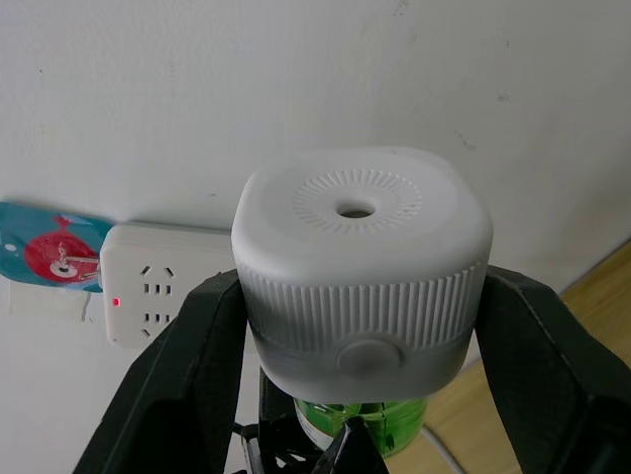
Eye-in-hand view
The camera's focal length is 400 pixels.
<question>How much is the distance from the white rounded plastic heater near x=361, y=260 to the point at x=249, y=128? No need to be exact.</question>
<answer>about 0.15 meters</answer>
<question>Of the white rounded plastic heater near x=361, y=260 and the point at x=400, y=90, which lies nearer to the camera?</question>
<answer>the white rounded plastic heater near x=361, y=260</answer>
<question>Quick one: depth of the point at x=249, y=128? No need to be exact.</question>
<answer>about 0.20 meters</answer>
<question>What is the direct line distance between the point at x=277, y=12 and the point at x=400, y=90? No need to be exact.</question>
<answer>about 0.07 meters</answer>
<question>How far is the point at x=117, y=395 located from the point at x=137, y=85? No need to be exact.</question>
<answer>about 0.16 meters</answer>
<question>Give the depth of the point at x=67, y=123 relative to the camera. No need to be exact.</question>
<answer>about 0.19 meters</answer>
